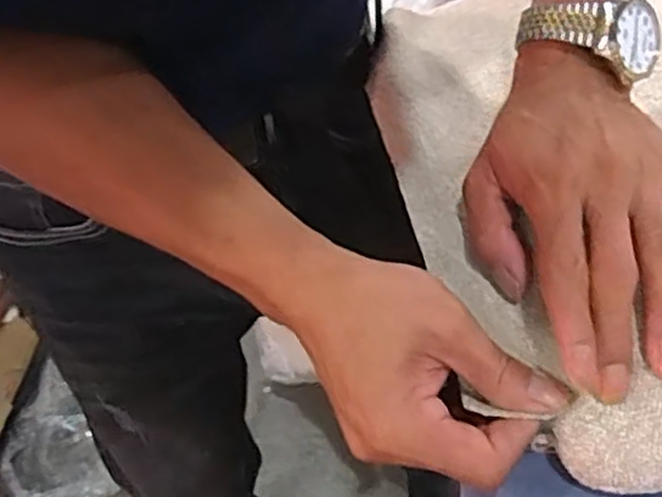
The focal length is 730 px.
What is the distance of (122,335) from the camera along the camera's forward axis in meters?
0.546

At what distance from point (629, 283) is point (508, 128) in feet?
0.301

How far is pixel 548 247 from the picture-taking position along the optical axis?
0.965ft

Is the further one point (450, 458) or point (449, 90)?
point (449, 90)

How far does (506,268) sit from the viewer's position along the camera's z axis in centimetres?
32.0

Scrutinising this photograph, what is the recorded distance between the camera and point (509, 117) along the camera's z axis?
0.336 metres

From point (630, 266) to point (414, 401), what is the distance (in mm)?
104

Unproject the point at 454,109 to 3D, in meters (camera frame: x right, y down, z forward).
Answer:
(0.074, -0.081, 0.435)

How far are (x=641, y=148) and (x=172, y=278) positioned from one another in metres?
0.350

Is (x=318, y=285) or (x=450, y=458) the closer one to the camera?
(x=450, y=458)

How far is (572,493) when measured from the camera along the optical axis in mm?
288

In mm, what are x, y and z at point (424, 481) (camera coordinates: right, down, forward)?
(103, 258, 778)

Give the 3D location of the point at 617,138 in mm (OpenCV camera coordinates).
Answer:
(127, -49, 318)

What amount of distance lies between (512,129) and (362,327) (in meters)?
0.115

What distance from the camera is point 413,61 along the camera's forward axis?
19.51 inches

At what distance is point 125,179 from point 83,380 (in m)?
0.276

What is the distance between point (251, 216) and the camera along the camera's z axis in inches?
12.90

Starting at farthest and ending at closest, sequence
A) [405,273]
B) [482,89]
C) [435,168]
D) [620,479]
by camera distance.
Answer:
[482,89]
[435,168]
[405,273]
[620,479]

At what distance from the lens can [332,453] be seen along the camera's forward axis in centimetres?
118.3

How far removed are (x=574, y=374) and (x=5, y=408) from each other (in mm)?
1213

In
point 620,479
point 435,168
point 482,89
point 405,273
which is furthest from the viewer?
point 482,89

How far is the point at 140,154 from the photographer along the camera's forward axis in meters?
0.329
